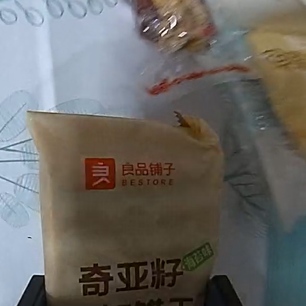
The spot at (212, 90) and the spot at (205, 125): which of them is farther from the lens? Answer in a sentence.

The spot at (212, 90) lies farther out.

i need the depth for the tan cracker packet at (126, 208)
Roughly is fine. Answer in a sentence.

The camera is 0.10 metres from the tan cracker packet at (126, 208).

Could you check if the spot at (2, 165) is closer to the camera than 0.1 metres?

No.

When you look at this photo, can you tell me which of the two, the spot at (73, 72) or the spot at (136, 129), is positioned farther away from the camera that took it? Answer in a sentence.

The spot at (73, 72) is further.

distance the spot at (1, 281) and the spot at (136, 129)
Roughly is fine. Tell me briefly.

~0.15 metres

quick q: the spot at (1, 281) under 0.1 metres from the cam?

No.

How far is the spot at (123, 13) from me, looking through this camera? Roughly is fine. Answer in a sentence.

That's 0.20 metres.

